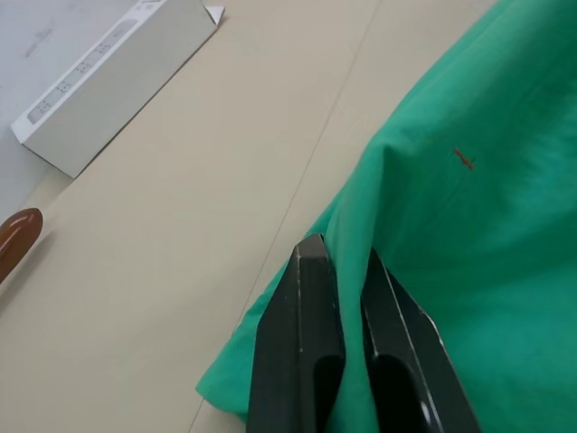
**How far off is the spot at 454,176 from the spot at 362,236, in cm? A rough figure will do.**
4

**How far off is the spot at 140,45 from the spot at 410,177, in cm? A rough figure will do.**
38

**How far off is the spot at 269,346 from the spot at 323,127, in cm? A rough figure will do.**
20

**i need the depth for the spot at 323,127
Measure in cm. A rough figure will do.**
24

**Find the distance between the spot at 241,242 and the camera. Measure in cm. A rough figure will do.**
21

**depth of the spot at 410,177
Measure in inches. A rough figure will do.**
3

